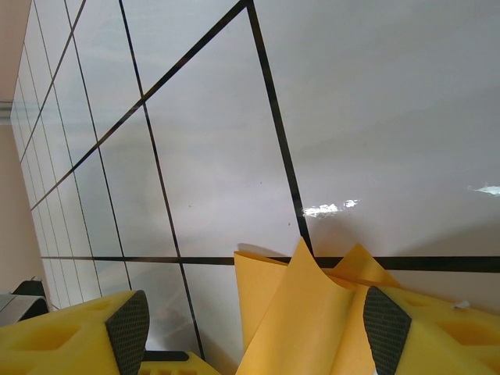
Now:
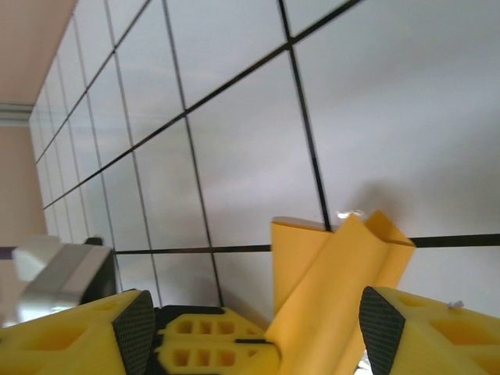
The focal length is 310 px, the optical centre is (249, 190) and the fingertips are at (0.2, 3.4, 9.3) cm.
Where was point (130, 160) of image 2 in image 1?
[97, 157]
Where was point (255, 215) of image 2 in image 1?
[222, 219]
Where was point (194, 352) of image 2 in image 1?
out of view
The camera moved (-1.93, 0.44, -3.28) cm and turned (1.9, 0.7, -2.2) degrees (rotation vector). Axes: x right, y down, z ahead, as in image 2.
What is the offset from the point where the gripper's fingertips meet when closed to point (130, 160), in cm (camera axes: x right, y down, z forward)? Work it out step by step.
Same point in image 1: (97, 157)
Lens distortion: small
With the camera's turn undone = (97, 157) rotated by (-1.9, -0.7, 2.2) degrees = (94, 161)
Disparity in x = 94 - 130 = -36 px
Pixels from centre = 94 - 249 = -155 px
Depth = (focal length * move right - pixels from centre * move ahead) / disparity = (310 * (-1.93) - (-155) * (-3.28)) / (-36) = (-598.3 - 508.4) / (-36) = -1106.7 / (-36) = 30.7 cm
Right of the camera = (x - centre x) * depth / focal length = (130 - 249) * 30.7 / 310 = -11.8 cm
Down from the camera = (y - centre y) * depth / focal length = (160 - 190) * 30.7 / 310 = -3.0 cm
From the fingertips = (right, down, depth) - fingertips = (-11.8, -3.0, 30.7) - (0.2, 3.4, 9.3) = (-12.0, -6.4, 21.4) cm
Between the fingers? no
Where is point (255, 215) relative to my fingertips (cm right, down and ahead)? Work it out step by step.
Same point in image 1: (222, 219)
Lens distortion: small
With the camera's turn undone = (222, 219) rotated by (-1.9, -0.7, 2.2) degrees = (217, 228)
Disparity in x = 217 - 255 = -38 px
Pixels from centre = 217 - 249 = -32 px
Depth = (focal length * move right - pixels from centre * move ahead) / disparity = (310 * (-1.93) - (-32) * (-3.28)) / (-38) = (-598.3 - 104.96) / (-38) = -703.26 / (-38) = 18.5 cm
Right of the camera = (x - centre x) * depth / focal length = (255 - 249) * 18.5 / 310 = 0.4 cm
Down from the camera = (y - centre y) * depth / focal length = (215 - 190) * 18.5 / 310 = 1.5 cm
From the fingertips = (right, down, depth) - fingertips = (0.4, 1.5, 18.5) - (0.2, 3.4, 9.3) = (0.2, -1.9, 9.2) cm
Between the fingers? no
